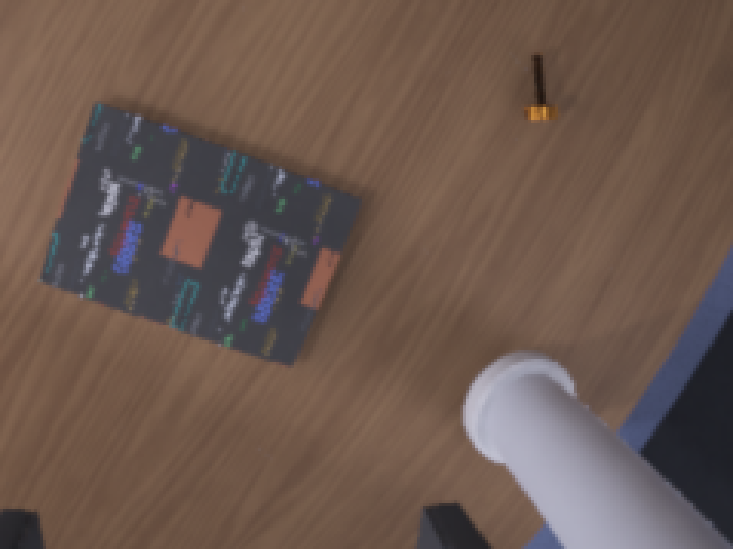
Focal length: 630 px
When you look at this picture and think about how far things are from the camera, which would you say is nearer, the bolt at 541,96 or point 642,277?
the bolt at 541,96
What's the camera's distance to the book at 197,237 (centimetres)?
38.6 centimetres
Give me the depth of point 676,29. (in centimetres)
44.0 centimetres
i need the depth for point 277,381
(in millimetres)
436 millimetres
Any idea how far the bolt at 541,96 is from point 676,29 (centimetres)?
15.5 centimetres
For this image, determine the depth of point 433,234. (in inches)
17.1 inches
